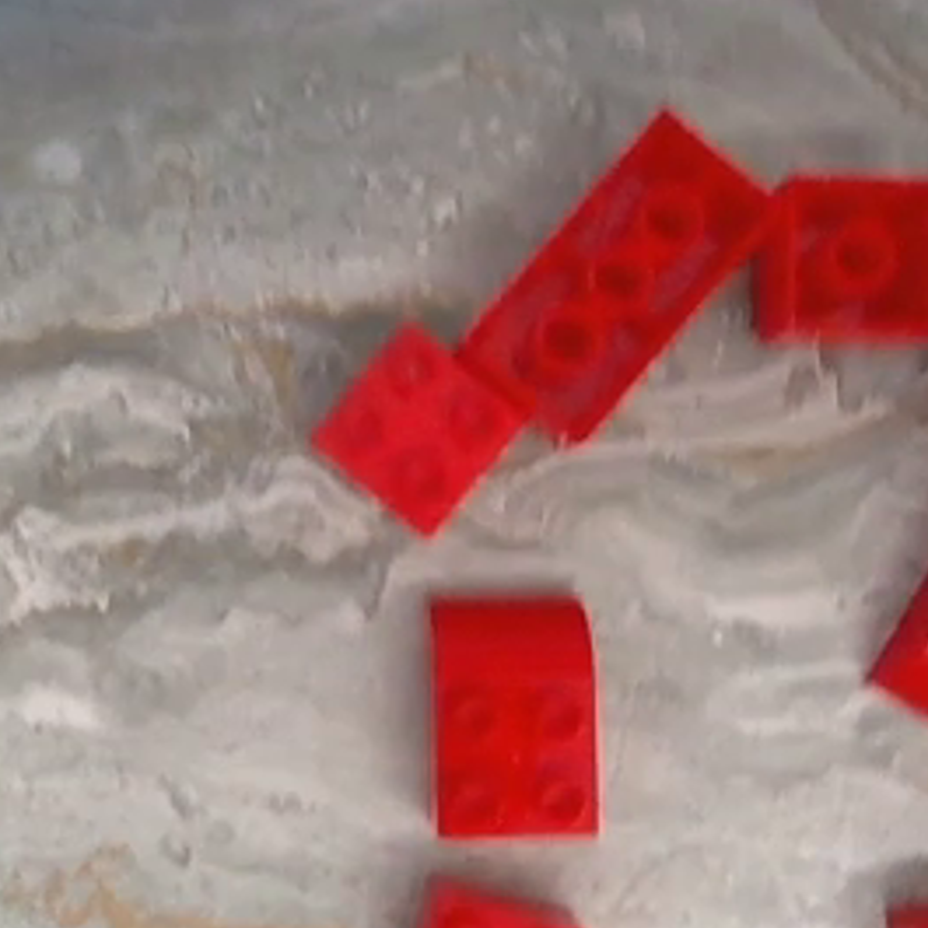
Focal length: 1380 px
Width of the red lego located at <667, 229> please. A rough figure will do. Tell me briefly.
Somewhere near 31 millimeters.
Report the longest visible dimension of the red lego located at <667, 229>. A rough figure will do. Tell me briefly.
Roughly 65 millimeters.
